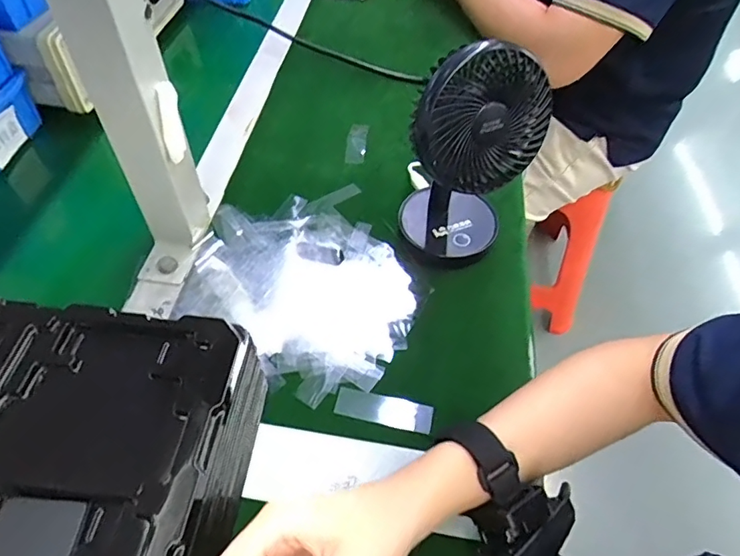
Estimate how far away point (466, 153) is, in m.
0.38
